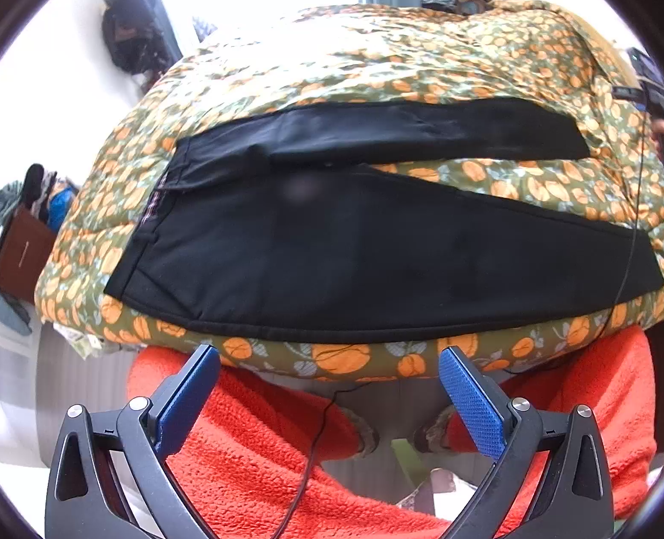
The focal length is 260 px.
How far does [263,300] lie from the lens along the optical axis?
259mm

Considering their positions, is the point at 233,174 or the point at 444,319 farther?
the point at 233,174

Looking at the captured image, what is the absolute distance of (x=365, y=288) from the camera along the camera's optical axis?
258mm

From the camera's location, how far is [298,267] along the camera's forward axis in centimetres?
27.3

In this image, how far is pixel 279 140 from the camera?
0.36 metres

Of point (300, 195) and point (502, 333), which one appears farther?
point (300, 195)

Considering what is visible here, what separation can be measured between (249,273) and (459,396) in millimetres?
236

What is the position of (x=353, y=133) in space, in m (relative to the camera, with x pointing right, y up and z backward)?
(0.033, 0.206, -0.361)

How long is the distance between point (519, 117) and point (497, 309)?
18.55 inches

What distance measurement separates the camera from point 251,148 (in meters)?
0.33

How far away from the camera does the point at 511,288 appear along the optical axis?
241mm

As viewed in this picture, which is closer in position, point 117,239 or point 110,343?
point 110,343

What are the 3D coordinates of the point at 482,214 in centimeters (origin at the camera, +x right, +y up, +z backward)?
(19.0, 7.0, -28.8)

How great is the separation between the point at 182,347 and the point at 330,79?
0.56 m

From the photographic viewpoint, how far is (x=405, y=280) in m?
0.26

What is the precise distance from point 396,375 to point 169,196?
15.90 inches

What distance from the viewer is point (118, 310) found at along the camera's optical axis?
0.866 feet
